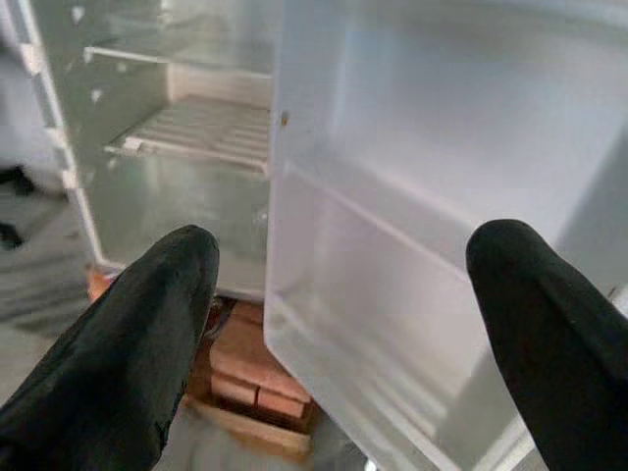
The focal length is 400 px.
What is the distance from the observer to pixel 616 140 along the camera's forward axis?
0.259 metres

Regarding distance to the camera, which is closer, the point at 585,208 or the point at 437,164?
the point at 585,208

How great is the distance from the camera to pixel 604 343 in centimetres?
6.0

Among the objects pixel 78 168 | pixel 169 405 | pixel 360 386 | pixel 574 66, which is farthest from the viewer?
pixel 78 168

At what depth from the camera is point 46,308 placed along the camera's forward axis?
98.5 centimetres

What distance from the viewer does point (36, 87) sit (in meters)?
0.585

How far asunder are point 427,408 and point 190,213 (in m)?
0.586

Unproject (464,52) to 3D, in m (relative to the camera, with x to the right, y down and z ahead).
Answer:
(0.120, -0.142, 0.312)

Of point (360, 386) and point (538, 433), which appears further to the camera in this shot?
point (360, 386)

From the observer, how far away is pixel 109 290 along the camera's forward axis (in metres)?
0.073

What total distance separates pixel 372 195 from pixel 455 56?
0.145 m

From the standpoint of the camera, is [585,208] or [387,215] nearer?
[585,208]

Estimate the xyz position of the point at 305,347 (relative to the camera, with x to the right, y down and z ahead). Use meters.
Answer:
(-0.011, 0.160, 0.543)

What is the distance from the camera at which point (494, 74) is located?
0.302 metres

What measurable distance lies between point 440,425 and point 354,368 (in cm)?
12.1

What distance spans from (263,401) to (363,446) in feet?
1.048

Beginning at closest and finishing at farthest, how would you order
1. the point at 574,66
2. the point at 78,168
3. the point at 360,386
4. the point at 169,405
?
the point at 169,405 → the point at 574,66 → the point at 360,386 → the point at 78,168

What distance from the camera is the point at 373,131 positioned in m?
0.414

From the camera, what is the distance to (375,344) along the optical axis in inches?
21.45

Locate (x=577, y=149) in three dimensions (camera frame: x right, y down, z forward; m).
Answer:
(0.187, -0.058, 0.278)

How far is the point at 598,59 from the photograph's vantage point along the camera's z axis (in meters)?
0.250

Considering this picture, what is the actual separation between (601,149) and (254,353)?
0.637 m

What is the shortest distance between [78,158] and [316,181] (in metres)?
0.480
